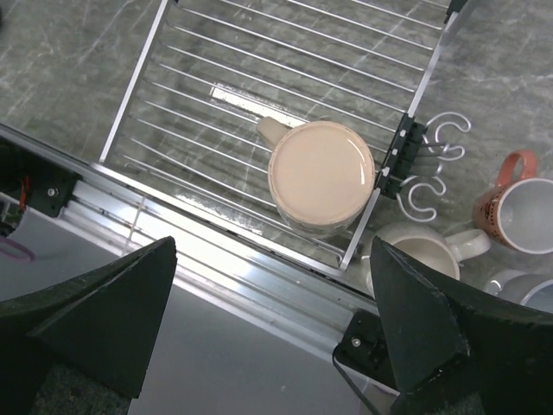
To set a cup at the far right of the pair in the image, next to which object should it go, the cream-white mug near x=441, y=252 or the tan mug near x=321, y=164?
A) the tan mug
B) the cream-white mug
B

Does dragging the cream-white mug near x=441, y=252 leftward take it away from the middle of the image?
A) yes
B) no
B

